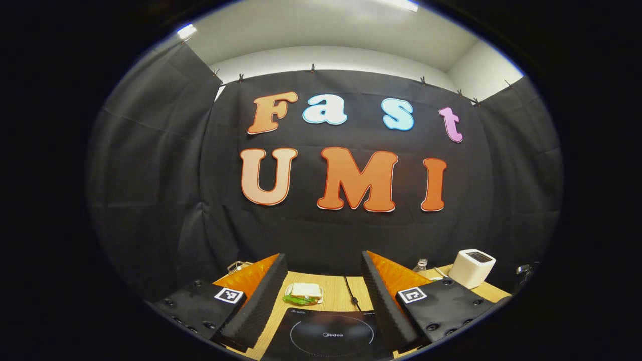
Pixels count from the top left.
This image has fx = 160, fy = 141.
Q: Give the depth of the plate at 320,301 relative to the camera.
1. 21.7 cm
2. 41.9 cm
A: 2
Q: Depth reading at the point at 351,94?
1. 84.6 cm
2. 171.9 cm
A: 1
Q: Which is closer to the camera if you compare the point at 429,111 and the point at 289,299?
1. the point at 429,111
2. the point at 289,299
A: 2
